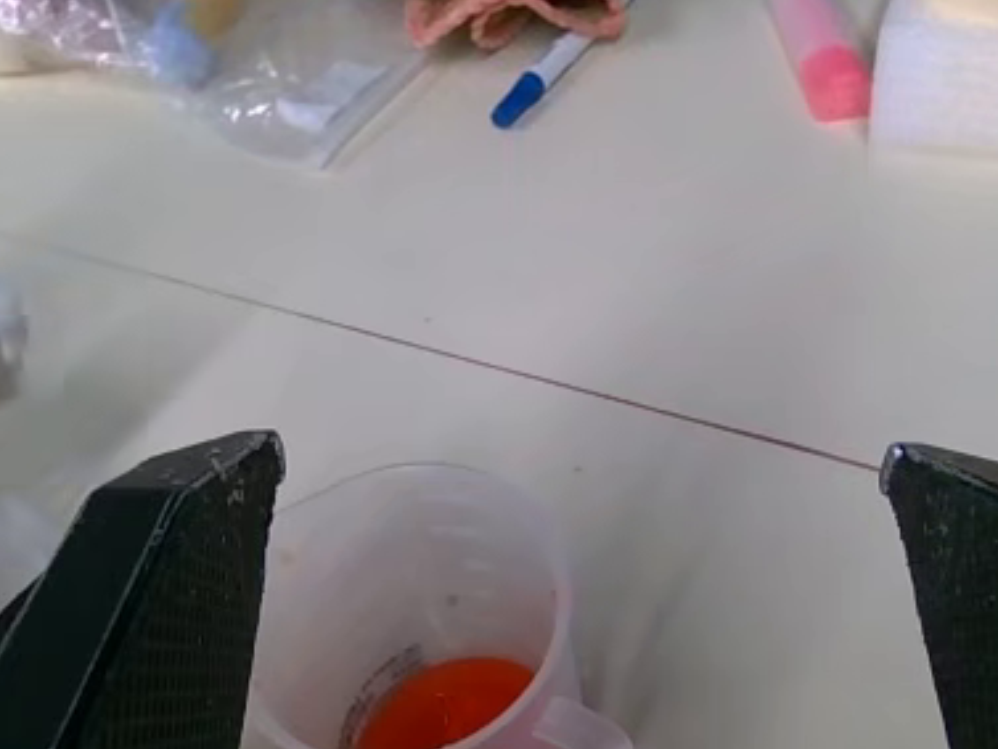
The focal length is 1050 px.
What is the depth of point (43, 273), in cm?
50.7
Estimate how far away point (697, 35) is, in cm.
54.3
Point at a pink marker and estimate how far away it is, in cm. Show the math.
Position in the image: (819, 43)
Edge pixels: (792, 62), (853, 37)
Size in pixels = sqrt((853 - 792)^2 + (62 - 37)^2) = 66 px
Physical size: about 2.8 cm
Distance from the camera = focal length * physical size / size in pixels = 1050 * 2.8 / 66 = 44.5 cm
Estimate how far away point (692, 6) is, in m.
0.56
